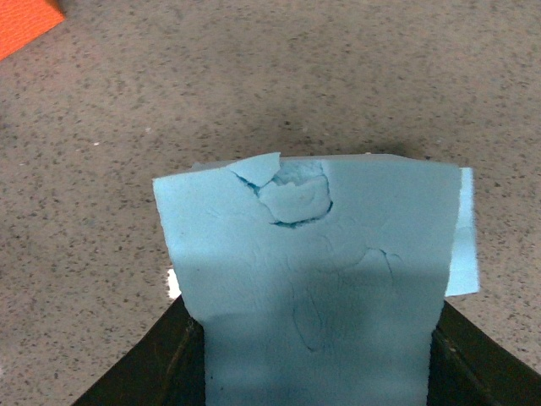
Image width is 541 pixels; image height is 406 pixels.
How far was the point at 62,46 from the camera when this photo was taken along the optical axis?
20.1 cm

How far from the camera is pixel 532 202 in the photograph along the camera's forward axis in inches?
8.28

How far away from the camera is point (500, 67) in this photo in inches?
8.23

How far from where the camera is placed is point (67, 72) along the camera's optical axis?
20.2cm

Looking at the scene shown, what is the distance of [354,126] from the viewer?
207 mm

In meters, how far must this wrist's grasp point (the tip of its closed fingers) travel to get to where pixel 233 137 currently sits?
0.125

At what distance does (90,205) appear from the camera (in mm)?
202

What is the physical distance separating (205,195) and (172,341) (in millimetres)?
30

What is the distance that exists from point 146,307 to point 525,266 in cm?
23.8

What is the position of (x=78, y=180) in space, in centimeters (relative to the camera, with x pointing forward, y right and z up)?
(20.2, -11.5, 1.7)

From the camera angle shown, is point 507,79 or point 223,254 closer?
point 223,254

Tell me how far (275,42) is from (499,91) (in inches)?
5.61

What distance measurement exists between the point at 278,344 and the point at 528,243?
214 millimetres

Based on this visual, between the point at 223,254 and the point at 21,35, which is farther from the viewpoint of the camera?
the point at 21,35

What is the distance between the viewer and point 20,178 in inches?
7.90

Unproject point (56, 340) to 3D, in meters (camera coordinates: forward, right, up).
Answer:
(0.204, -0.130, -0.081)

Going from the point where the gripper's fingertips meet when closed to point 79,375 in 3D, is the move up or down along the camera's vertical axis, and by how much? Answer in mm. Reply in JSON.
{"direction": "down", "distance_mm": 84}

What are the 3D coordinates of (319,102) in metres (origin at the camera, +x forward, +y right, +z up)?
(0.207, 0.031, 0.064)

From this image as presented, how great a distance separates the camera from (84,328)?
20.4 cm

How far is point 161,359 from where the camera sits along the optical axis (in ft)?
0.205

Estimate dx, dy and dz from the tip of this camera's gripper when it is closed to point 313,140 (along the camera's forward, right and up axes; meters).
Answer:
(0.105, 0.016, 0.060)

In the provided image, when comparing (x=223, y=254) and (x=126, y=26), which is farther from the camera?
(x=126, y=26)

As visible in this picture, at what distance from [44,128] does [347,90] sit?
185 mm

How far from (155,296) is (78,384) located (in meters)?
0.072

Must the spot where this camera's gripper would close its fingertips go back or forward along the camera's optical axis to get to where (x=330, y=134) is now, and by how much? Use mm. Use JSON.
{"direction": "forward", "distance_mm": 105}
